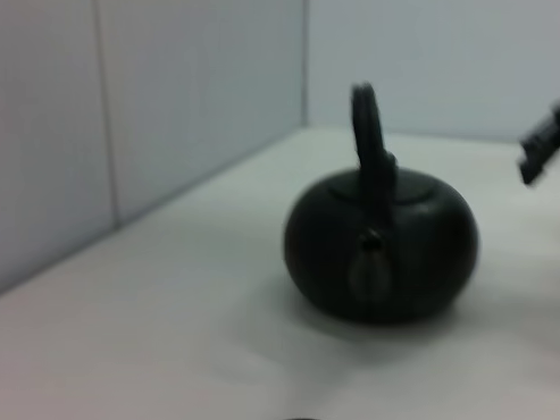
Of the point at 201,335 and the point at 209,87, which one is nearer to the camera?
the point at 201,335

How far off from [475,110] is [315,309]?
1.577 feet

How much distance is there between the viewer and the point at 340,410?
1.257ft

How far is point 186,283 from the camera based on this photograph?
1.732ft

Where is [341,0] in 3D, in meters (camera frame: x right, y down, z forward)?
(0.078, -0.268, 0.880)

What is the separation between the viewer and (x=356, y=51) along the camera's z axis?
35.34 inches

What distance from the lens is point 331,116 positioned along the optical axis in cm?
94.6

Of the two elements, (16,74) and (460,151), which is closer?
(16,74)

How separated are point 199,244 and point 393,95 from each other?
415mm

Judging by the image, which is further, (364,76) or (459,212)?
(364,76)

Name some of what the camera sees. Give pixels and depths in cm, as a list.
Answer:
- pot (382, 242): 39.6 cm

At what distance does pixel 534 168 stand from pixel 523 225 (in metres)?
0.144

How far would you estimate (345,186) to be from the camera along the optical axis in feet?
1.515

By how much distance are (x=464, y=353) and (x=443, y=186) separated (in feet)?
0.361

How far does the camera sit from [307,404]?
1.274ft

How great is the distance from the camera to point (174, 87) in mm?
673

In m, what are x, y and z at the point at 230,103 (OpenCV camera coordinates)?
(-0.056, -0.119, 0.770)

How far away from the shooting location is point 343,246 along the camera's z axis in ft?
1.421
